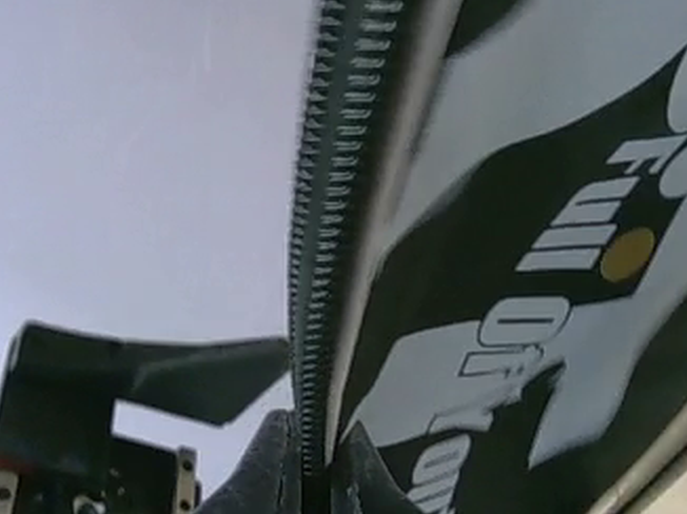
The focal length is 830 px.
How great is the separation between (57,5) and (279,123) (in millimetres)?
208

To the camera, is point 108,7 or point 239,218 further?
point 239,218

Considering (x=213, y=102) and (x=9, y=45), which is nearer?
(x=9, y=45)

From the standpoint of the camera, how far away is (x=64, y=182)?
0.711m

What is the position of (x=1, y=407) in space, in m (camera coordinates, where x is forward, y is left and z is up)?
(0.326, 0.138, -0.060)

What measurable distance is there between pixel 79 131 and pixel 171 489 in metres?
0.434

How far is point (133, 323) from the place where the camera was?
748 mm

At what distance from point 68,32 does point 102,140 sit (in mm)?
90

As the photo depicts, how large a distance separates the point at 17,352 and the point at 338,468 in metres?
0.259

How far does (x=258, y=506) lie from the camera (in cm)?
9.6

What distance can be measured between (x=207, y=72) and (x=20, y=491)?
19.28 inches

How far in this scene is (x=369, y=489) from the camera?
10.2 cm

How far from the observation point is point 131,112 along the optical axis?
2.367ft

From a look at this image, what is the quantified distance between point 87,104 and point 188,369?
434 millimetres

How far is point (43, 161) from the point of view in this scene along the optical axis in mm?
703

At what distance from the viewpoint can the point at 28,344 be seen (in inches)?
13.27

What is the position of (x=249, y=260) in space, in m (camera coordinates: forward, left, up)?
(0.777, 0.088, -0.004)

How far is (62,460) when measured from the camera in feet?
1.076

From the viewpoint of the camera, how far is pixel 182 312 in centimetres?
76.2

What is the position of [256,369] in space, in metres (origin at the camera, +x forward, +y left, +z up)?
(0.342, 0.036, -0.047)
